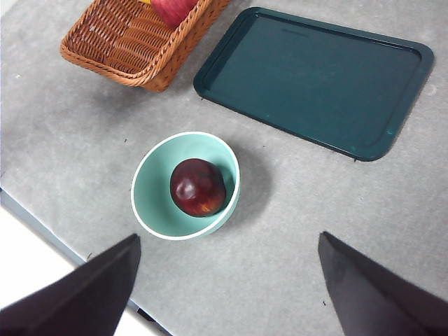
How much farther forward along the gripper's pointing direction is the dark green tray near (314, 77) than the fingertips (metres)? 0.306 metres in the pointing direction.
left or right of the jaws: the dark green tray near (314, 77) The answer is right.
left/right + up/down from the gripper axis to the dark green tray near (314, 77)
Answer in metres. Move the gripper 0.106 metres to the right and 0.034 metres up.
